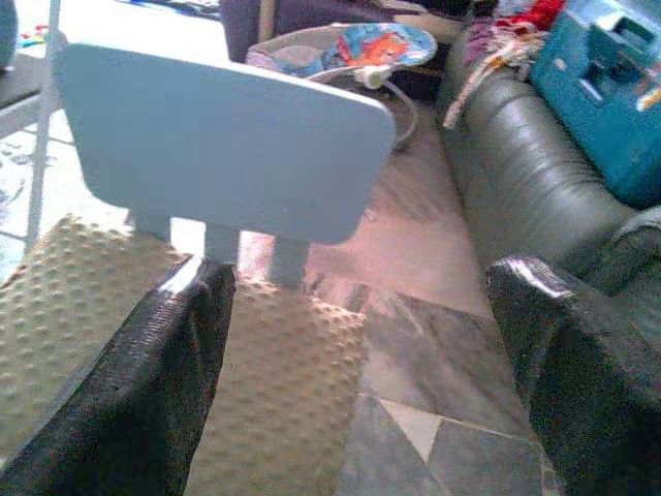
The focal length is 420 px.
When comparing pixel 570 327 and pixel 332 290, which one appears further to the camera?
pixel 332 290

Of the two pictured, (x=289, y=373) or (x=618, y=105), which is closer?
(x=289, y=373)

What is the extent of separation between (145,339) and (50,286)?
49.5 cm

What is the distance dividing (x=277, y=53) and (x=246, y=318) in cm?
129.5

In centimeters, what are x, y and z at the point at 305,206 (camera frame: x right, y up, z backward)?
(-3.2, 4.6, -50.4)

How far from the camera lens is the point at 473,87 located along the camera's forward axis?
49.54 inches

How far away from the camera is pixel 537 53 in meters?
1.138

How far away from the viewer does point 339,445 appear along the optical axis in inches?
16.88

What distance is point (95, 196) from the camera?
506 mm

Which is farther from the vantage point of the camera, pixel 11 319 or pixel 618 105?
pixel 618 105

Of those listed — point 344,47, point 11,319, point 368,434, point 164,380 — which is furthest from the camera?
point 344,47

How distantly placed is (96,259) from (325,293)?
24.66 inches

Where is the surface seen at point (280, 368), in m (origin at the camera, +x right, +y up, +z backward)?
(-0.056, -0.135, -0.459)

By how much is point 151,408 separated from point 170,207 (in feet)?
1.584

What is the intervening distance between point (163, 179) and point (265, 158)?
0.409 feet

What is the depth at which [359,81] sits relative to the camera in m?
1.335

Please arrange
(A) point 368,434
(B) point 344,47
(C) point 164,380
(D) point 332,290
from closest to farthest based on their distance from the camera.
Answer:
(C) point 164,380, (A) point 368,434, (D) point 332,290, (B) point 344,47

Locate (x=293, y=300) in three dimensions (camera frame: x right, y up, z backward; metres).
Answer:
(-0.048, -0.070, -0.532)

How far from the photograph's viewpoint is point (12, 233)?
101.5 cm

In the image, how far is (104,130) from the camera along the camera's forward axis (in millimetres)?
460

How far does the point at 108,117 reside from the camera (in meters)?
0.451

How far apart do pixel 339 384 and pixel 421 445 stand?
48.1cm

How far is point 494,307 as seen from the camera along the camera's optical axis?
4.02 inches
